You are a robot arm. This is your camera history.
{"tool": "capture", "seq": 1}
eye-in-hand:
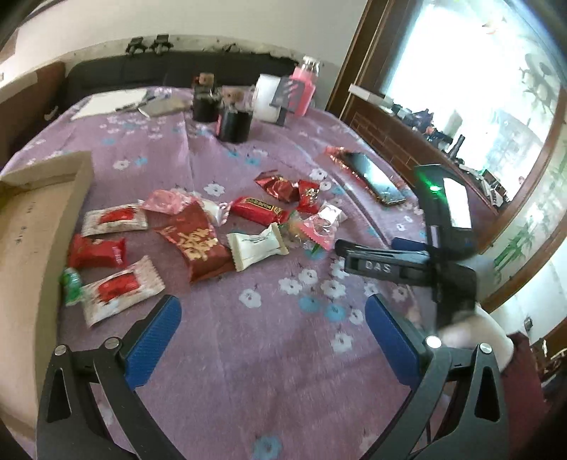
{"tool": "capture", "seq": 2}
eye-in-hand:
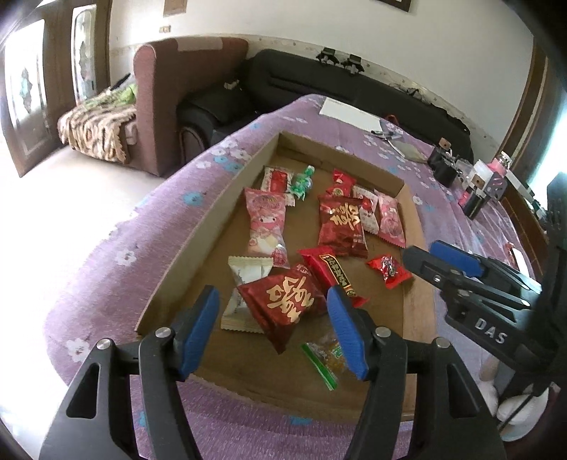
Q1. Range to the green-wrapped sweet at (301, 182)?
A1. Estimated at 241 mm.

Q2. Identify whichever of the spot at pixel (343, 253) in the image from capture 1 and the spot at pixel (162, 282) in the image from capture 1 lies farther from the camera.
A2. Looks like the spot at pixel (343, 253) in the image from capture 1.

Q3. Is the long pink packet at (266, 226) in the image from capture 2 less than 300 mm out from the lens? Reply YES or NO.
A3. YES

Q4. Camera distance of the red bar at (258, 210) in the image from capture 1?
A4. 230 mm.

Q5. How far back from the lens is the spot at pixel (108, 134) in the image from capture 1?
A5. Around 285 mm.

